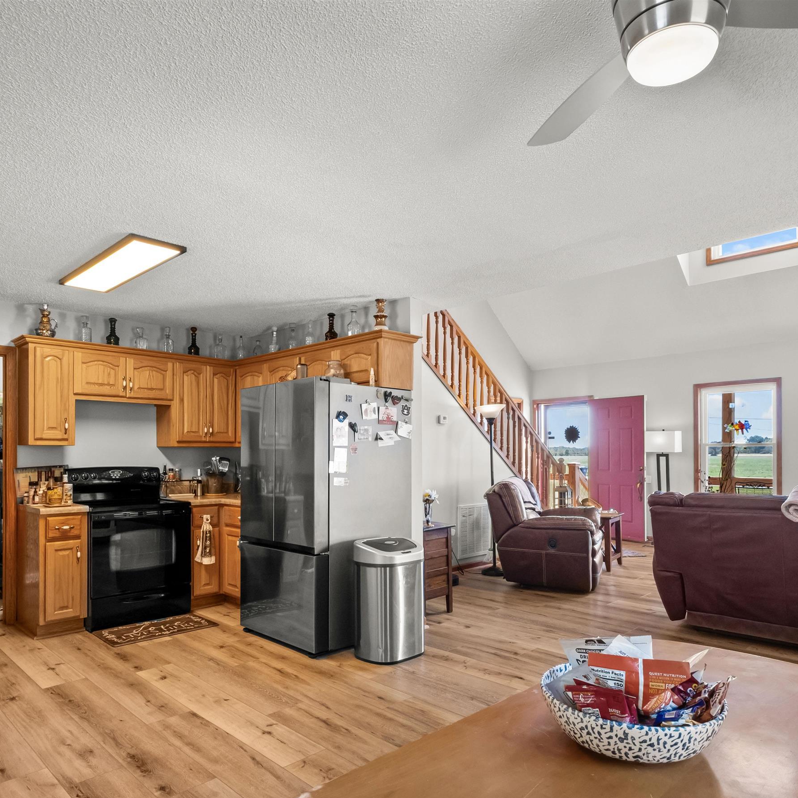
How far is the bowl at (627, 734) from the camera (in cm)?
104.2
